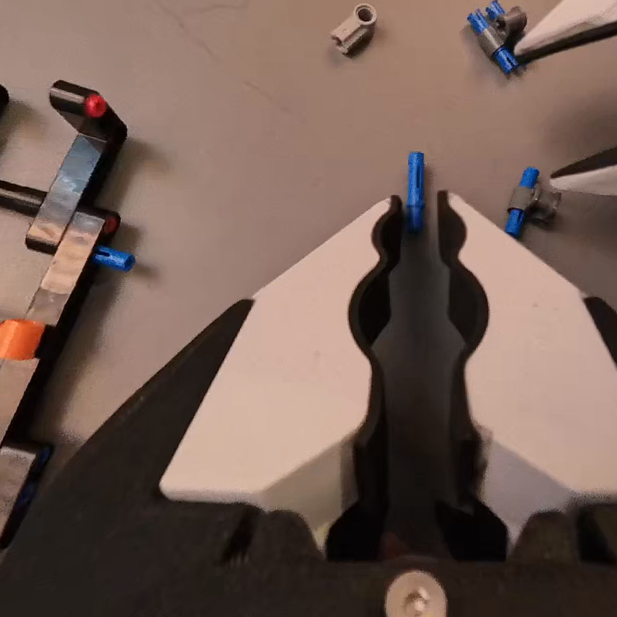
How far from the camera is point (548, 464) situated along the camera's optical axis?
0.207ft

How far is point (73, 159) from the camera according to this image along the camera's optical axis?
14.4cm

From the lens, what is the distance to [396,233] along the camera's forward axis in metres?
0.122

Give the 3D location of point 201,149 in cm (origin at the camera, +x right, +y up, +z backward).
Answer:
(-2.9, 4.8, -15.5)

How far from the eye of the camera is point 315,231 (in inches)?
5.98

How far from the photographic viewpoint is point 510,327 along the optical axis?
0.272 feet

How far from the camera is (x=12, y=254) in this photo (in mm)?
152

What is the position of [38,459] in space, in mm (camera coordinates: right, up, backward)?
(-57, -32, -136)

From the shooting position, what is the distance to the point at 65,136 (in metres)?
0.155

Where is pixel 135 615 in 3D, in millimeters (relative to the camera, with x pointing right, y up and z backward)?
(-15, -29, -57)

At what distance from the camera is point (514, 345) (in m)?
0.079

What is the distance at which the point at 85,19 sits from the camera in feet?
0.521
